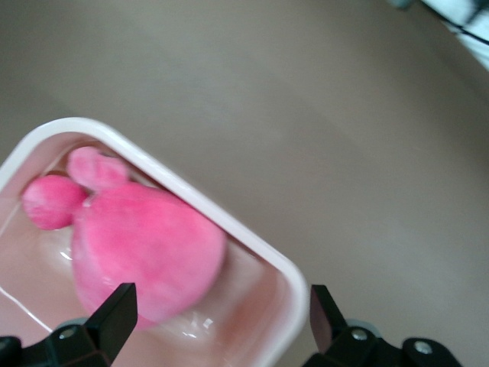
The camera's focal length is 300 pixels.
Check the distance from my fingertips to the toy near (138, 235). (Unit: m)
Estimated at 0.178 m.
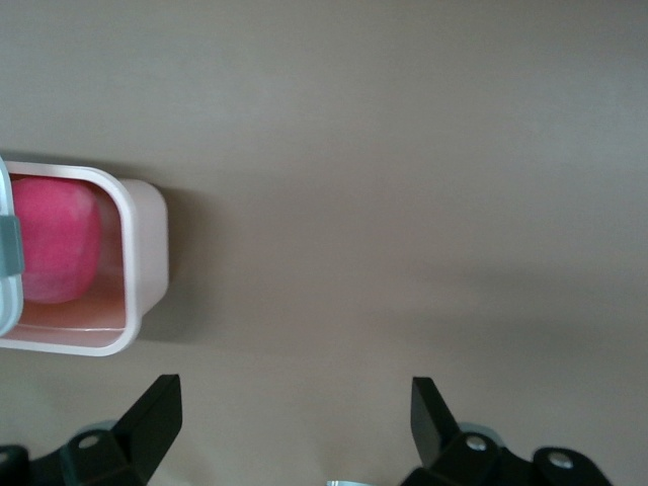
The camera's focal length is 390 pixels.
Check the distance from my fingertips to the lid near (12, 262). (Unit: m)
Estimated at 0.428 m.
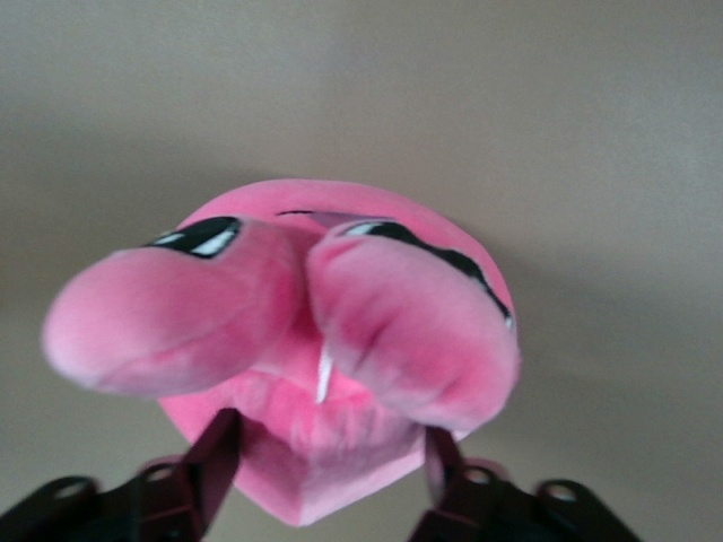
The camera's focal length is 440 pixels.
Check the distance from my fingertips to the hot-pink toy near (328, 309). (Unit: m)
Estimated at 0.085 m.
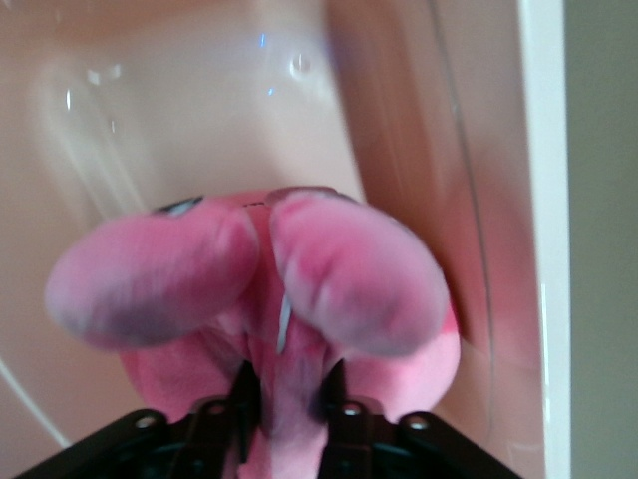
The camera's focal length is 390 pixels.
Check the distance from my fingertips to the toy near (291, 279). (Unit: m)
Estimated at 0.054 m.
